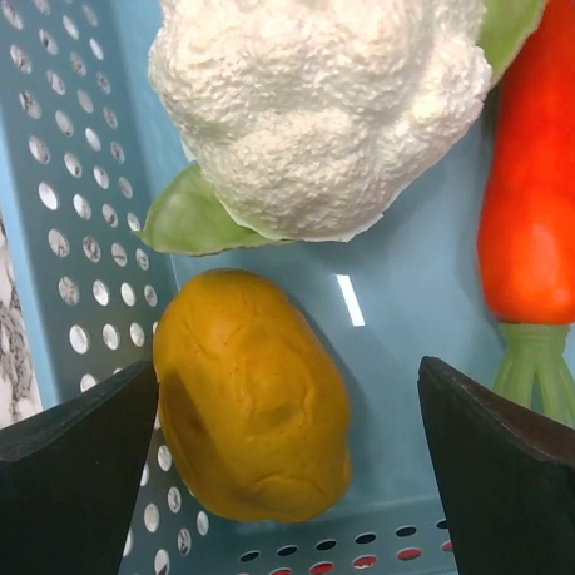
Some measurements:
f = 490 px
### Looking down the gripper's axis, how far ahead of the tips is the white cauliflower?
A. 40 mm
B. 13 mm
C. 28 mm
D. 19 mm
A.

### side-to-side offset of the white cauliflower from fingertips
7 mm right

